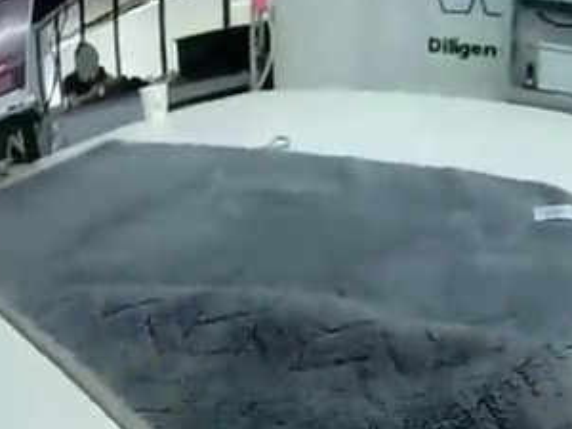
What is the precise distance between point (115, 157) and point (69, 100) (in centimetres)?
310.4

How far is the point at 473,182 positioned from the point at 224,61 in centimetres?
361.7

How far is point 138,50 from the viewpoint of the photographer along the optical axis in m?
4.622

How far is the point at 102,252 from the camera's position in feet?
0.888

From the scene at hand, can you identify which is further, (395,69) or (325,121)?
(395,69)

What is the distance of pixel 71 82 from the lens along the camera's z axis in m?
3.047

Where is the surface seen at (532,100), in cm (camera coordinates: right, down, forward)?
(124.2, -64.6, 176.6)

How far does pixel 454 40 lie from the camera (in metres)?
2.320

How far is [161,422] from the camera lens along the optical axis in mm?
131

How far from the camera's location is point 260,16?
8.753 ft

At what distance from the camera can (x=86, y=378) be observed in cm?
15.6

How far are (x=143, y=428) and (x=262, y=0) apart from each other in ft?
9.721

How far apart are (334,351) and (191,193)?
0.237 m

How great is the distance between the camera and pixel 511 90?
181.4 cm

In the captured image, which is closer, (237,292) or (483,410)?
(483,410)

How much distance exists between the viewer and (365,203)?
285 mm

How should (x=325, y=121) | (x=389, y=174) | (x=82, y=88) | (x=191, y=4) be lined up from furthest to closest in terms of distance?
(x=191, y=4), (x=82, y=88), (x=325, y=121), (x=389, y=174)

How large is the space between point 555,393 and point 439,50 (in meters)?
2.717

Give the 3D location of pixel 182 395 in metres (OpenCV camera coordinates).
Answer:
(-0.043, 0.068, 0.143)

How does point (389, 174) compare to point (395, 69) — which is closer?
point (389, 174)

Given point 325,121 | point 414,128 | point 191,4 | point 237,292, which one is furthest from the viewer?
point 191,4

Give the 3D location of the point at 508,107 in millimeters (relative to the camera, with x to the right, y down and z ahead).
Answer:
(496, -264, 811)

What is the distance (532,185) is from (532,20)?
2419 millimetres
